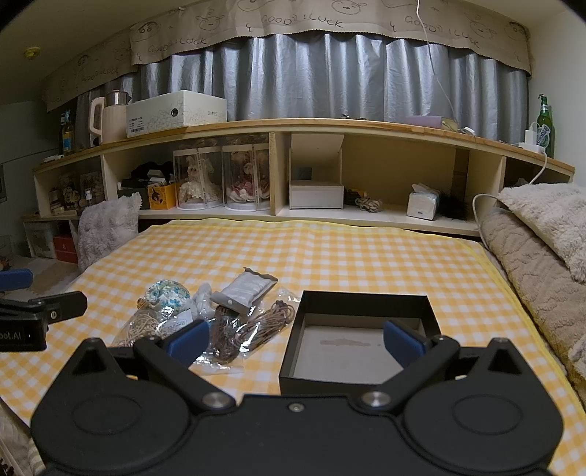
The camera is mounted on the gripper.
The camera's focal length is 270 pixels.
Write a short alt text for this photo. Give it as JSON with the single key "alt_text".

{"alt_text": "An open black box and several plastic-wrapped items on a yellow and white checked tablecloth, with shelves and a grey curtain behind"}

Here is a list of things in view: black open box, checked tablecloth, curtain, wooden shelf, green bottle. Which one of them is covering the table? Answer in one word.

Tablecloth

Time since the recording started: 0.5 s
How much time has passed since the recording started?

0.5 s has passed since the recording started.

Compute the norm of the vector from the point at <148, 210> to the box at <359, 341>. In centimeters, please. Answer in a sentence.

In the real scene, the point at <148, 210> and the box at <359, 341> are separated by 89.1 cm, point to point.

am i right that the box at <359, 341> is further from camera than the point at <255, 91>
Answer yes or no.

no

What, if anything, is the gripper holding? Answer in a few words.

Nothing, it is empty

